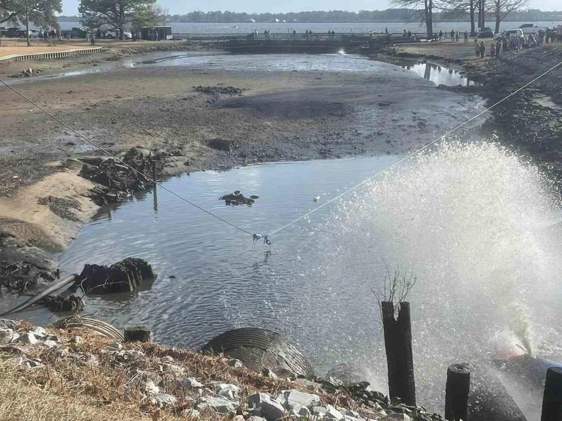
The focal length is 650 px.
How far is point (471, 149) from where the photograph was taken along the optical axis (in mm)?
24047

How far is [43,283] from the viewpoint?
14055mm

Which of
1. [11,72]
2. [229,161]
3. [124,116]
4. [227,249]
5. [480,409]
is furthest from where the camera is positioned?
[11,72]

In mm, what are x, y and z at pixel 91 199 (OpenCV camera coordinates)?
(-5850, -325, 20230)

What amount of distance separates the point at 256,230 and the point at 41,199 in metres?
6.18

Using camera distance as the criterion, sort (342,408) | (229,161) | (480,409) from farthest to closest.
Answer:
1. (229,161)
2. (480,409)
3. (342,408)

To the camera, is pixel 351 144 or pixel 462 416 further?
pixel 351 144

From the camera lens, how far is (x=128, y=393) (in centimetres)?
638

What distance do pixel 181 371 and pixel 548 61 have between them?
46.8 meters

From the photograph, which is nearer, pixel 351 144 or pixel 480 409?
pixel 480 409

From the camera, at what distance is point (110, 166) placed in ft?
73.4

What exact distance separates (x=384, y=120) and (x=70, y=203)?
17763 millimetres

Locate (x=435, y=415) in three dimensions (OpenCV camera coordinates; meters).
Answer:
(1.95, 2.59, 8.26)

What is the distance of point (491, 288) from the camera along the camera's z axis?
13.8m

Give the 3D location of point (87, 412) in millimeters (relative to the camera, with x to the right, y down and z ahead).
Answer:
(-1648, 1718, 5582)

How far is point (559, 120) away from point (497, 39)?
4560 cm

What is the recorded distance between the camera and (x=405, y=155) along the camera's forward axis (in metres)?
26.2

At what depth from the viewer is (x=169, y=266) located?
1543 cm

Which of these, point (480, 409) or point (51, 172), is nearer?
point (480, 409)

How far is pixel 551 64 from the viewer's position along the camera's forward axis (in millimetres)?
45758

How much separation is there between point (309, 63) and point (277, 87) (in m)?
27.7

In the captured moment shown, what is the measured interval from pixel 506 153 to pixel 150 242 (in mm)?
14325

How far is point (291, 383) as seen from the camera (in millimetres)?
7851
